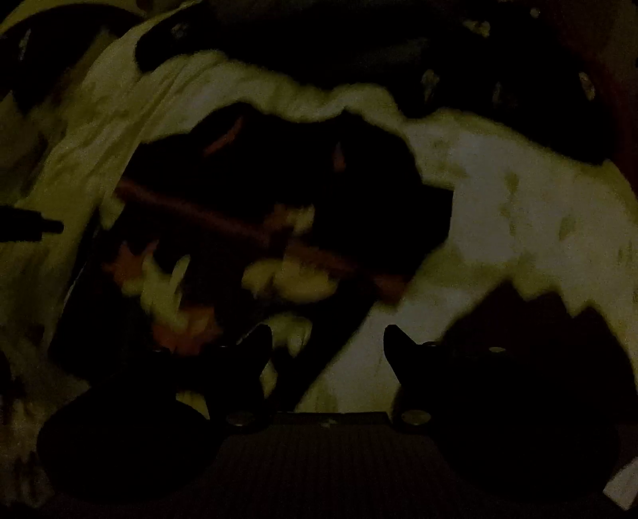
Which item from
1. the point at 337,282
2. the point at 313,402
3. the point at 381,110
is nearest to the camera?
the point at 313,402

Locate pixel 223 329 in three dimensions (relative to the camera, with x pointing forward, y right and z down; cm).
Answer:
(26.1, -9.7, 6.2)

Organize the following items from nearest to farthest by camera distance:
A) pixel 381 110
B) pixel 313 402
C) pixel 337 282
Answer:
1. pixel 313 402
2. pixel 337 282
3. pixel 381 110

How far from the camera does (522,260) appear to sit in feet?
0.85

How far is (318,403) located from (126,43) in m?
0.97

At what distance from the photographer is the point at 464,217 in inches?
11.21

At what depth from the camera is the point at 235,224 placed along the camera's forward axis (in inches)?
12.53

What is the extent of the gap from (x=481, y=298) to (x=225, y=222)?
28.1 centimetres

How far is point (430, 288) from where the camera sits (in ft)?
0.89

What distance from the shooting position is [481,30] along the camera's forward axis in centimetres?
28.8

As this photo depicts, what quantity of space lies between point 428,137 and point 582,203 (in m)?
0.22

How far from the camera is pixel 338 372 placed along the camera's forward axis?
0.762ft

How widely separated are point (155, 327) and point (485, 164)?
40.7 cm

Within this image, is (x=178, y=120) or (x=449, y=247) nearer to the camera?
(x=449, y=247)

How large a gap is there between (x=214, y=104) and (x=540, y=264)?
20.55 inches

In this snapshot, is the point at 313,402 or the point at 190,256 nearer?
the point at 313,402

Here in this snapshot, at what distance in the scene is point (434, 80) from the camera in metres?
0.31

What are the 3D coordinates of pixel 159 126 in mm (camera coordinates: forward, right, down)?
(441, -308, -246)

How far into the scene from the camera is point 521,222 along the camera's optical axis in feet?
0.90

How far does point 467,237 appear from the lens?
0.28 m

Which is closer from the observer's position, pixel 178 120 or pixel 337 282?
pixel 337 282

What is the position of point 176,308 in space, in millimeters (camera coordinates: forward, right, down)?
(275, -155, 48)

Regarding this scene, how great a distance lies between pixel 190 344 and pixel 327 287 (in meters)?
0.14
